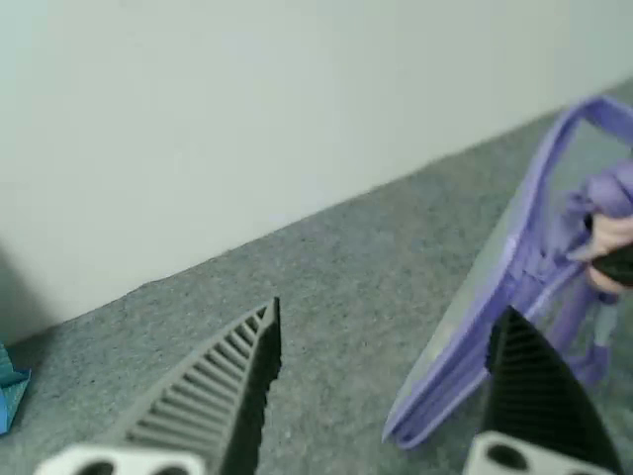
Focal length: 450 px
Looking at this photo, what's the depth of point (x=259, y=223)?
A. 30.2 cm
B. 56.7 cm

B

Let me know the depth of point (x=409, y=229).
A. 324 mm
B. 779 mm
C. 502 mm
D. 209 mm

C

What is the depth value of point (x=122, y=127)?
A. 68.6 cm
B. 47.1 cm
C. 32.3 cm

B

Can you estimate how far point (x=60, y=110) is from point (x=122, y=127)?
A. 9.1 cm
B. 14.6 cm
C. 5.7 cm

C

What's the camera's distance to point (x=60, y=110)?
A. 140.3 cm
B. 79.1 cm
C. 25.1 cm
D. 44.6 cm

D

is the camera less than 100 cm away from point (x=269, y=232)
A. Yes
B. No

A

